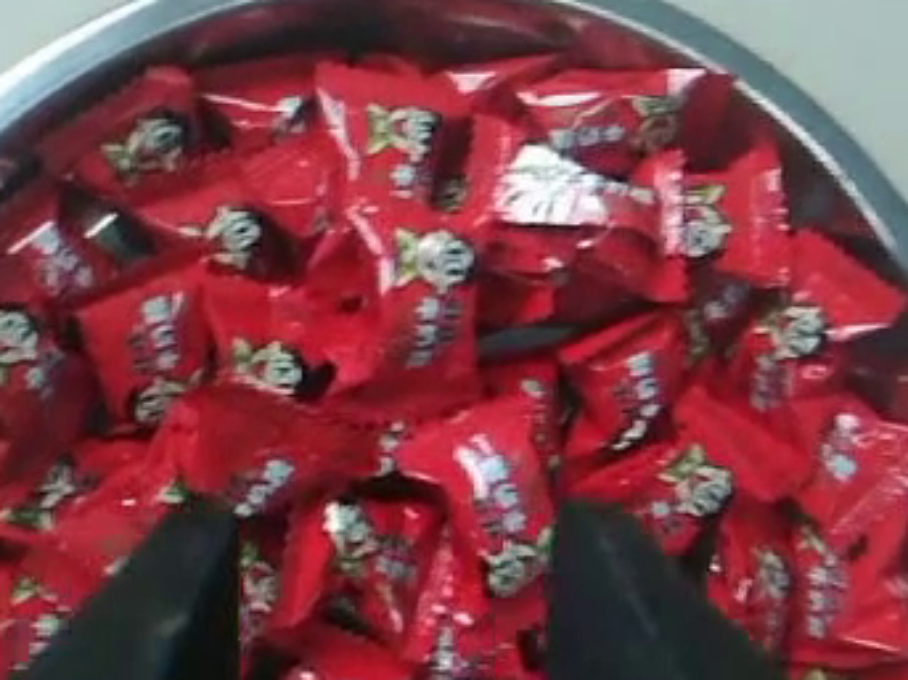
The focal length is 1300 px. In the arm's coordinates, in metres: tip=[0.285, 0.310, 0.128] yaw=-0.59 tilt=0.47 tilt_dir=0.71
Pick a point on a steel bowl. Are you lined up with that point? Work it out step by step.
Steel bowl: at (454, 3)
Where the gripper would land: (303, 490)
Offset right in the image ≈ 0.027 m
Offset up in the image ≈ 0.090 m
Image right, in the arm's axes = (cos(yaw), sin(yaw)) = (cos(-0.59), sin(-0.59)) = (0.831, -0.556)
Image up, in the arm's axes = (-sin(yaw), cos(yaw)) = (0.556, 0.831)
Move = offset right × image right + offset up × image up = 0.027 × (0.831, -0.556) + 0.090 × (0.556, 0.831) = (0.072, 0.060) m
Goal = tip + move = (0.285, 0.310) + (0.072, 0.060) = (0.357, 0.370) m
Length of the move = √(0.072² + 0.060²) = 0.094 m
Lined up (within 0.02 m)? 0.094 ≥ 0.02, so no
